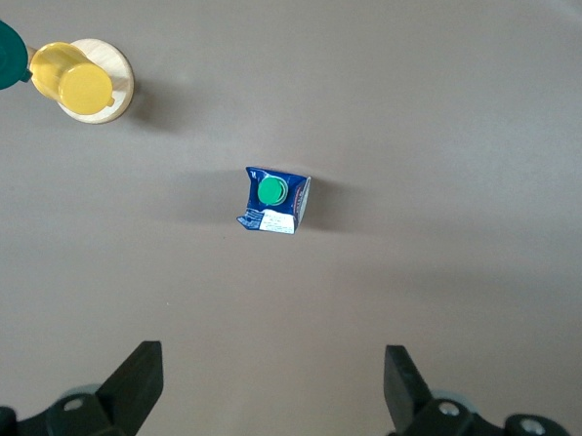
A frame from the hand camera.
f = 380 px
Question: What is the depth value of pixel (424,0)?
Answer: Pixel (424,0) sits about 22.7 inches away.

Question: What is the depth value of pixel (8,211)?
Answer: Pixel (8,211) sits about 25.9 inches away.

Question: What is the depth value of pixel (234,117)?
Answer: Pixel (234,117) sits about 24.2 inches away.

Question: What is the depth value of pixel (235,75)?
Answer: Pixel (235,75) sits about 23.9 inches away.

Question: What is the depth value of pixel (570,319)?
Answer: Pixel (570,319) sits about 24.4 inches away.

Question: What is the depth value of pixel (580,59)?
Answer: Pixel (580,59) sits about 22.5 inches away.

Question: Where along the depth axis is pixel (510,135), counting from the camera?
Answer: Looks like 23.3 inches.

